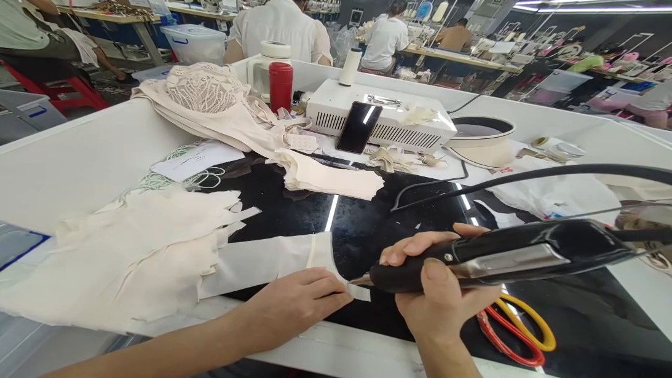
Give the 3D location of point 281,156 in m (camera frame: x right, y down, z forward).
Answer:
(-0.125, -0.097, 0.414)

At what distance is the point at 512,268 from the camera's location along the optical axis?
0.148 metres

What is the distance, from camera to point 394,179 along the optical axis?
0.485 m

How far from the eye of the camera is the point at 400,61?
2603 mm

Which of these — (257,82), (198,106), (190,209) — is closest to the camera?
(190,209)

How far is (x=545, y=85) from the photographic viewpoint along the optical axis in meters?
4.134

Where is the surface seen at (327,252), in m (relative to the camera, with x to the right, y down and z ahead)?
(-0.016, 0.134, 0.303)

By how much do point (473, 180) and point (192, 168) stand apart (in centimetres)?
66.8

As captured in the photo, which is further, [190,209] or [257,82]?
[257,82]

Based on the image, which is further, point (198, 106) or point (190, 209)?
point (198, 106)

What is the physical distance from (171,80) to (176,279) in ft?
1.389

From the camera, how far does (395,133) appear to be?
21.43 inches

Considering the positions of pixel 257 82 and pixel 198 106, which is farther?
pixel 257 82

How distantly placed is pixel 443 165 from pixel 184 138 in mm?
668

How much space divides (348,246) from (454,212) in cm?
27.4

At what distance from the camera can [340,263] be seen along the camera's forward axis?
29.9 cm

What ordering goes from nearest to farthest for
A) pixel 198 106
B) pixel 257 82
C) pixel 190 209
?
pixel 190 209 < pixel 198 106 < pixel 257 82

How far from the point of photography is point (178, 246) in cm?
23.0

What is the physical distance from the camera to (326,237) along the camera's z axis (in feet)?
1.060

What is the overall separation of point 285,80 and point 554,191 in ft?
2.405

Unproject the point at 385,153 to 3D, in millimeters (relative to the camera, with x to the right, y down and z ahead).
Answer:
(127, -127, 532)

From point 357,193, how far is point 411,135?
0.288 metres

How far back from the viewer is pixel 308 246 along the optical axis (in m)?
0.300
